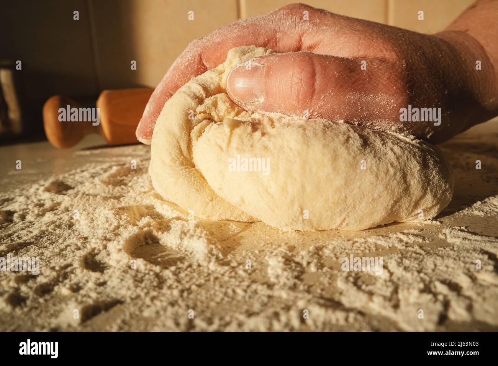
Operator: What depth would a depth sensor at the camera report for the kneaded dough @ (x=295, y=165)?
Robot: 0.174 m.
Operator: please estimate depth for the wooden rolling pin
Robot: 0.339 m.
Operator: Does pixel (x=365, y=40) fall at a range of less than 0.4 m from the camera? Answer yes or no.
Robot: Yes.
